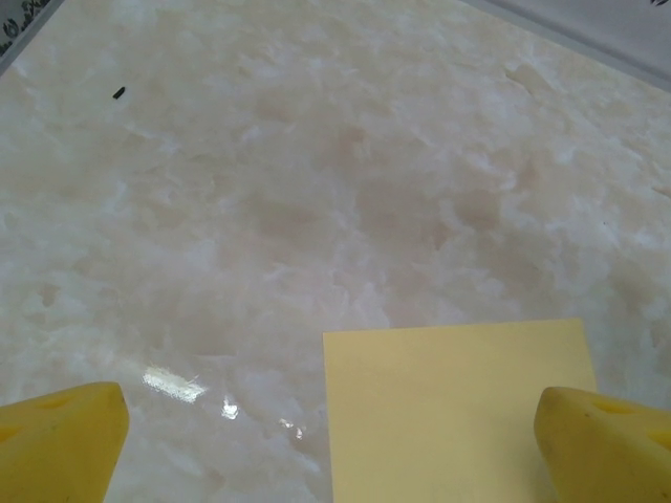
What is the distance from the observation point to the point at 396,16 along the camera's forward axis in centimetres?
36.0

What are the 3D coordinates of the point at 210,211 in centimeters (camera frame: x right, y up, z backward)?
(-8.0, 3.0, -27.8)

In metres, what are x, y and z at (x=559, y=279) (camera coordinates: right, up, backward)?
(0.173, -0.018, -0.307)

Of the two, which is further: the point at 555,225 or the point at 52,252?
the point at 555,225

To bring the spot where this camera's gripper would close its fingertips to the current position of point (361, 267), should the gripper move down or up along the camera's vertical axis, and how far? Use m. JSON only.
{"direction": "up", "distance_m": 0.026}

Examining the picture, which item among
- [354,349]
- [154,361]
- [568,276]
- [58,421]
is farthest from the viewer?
[568,276]

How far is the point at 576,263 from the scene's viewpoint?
1.029 ft

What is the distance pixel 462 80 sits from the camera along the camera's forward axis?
350mm

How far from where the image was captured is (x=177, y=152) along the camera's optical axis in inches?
11.28

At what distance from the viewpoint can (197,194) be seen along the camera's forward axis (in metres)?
0.28

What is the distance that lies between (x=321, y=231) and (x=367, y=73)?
14.4 centimetres

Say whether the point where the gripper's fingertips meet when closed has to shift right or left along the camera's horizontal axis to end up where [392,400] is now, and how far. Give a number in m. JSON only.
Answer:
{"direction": "right", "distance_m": 0.040}

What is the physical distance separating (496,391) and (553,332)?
0.06m

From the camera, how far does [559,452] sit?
87 mm

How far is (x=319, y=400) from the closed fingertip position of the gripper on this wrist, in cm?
16.9

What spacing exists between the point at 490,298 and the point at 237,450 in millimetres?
195

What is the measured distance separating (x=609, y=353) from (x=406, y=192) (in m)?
0.19

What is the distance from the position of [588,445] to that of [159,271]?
242mm

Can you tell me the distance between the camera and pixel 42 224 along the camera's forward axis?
25.6 cm

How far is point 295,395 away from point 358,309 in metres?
0.07

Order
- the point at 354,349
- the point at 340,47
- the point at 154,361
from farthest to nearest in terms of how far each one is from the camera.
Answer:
the point at 340,47 → the point at 354,349 → the point at 154,361

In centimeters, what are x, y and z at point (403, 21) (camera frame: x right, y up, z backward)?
(6.5, 20.5, -35.9)

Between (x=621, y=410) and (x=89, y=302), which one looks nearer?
(x=621, y=410)

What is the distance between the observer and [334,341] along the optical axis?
265 mm

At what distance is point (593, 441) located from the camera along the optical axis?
2.98 inches

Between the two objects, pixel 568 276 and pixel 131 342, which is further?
pixel 568 276

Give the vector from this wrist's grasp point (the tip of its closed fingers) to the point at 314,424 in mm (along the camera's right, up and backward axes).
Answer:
(-10, -68, -155)
